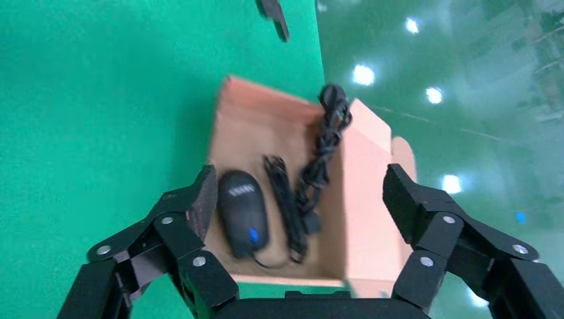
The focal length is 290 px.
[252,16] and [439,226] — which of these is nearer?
[439,226]

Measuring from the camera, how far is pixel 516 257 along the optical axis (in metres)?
0.089

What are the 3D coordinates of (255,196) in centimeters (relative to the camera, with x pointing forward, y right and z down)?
(35.1, -3.5, 4.1)

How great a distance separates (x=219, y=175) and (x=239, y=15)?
0.848 ft

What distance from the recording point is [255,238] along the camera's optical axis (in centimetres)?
34.4

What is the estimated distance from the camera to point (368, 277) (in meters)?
0.377

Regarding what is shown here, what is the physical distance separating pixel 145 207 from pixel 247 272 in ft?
0.441

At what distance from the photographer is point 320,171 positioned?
1.257 ft

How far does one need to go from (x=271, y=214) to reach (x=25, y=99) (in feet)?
0.939

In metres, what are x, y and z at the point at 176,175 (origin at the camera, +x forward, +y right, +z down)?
(0.334, -0.124, 0.014)

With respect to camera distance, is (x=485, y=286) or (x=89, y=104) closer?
(x=485, y=286)

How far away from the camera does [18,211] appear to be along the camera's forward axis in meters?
0.259

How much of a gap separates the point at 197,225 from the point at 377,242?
339mm

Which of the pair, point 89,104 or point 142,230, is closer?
point 142,230

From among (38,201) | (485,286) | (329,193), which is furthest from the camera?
(329,193)

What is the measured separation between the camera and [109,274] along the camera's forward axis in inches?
3.24

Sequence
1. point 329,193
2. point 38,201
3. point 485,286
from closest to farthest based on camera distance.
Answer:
point 485,286 < point 38,201 < point 329,193

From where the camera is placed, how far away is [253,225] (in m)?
0.345

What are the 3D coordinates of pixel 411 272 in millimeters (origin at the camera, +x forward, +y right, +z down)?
(80, 35, 30)

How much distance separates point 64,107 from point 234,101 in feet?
0.610

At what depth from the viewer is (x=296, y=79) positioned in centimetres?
46.7

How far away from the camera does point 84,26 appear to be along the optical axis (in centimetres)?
33.0

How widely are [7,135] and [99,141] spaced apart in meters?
0.073
